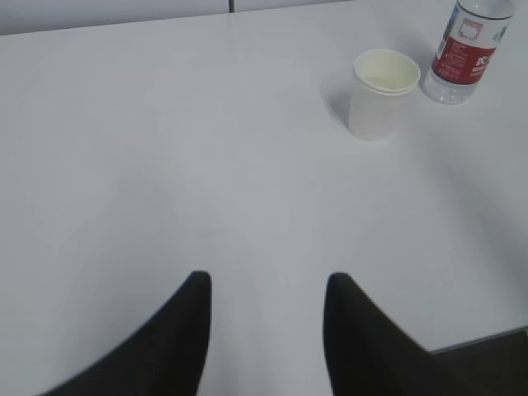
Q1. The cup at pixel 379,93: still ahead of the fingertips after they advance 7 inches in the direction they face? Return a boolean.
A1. True

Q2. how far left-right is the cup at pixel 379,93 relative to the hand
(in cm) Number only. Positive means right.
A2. 11.5

